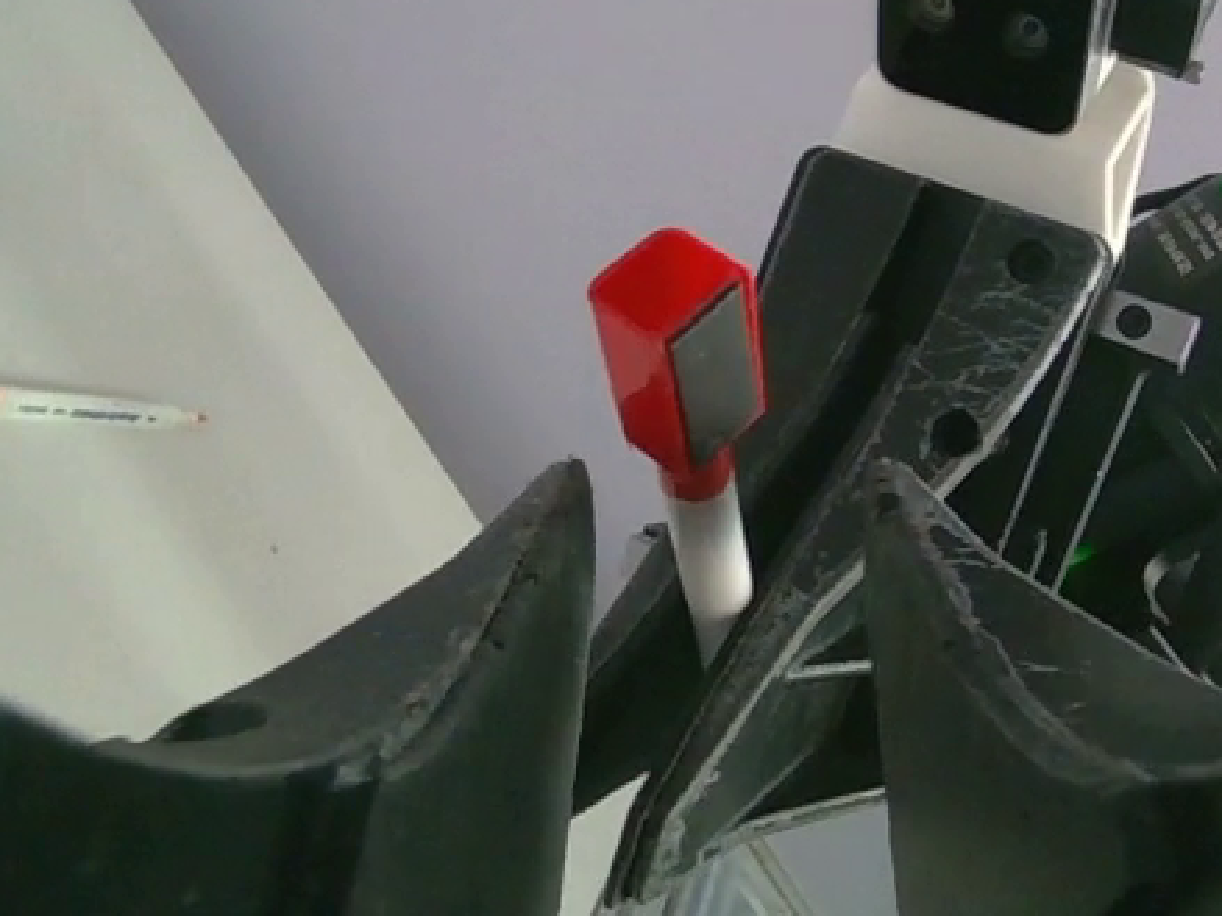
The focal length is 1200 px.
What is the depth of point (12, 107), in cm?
54.5
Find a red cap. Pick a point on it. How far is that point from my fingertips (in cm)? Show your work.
Where the fingertips would meet: at (728, 490), depth ≈ 14.9 cm
Red cap: at (672, 299), depth ≈ 11.3 cm
Ahead = object depth - fingertip depth = 11.3 - 14.9 = -3.6 cm
Right of the fingertips ≈ -0.5 cm
Down from the fingertips ≈ -2.2 cm
Total distance = √(ahead² + right² + down²) = √((-3.6)² + (-0.5)² + (-2.2)²) = 4.2 cm
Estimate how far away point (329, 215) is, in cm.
73.9
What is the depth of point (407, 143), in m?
0.722
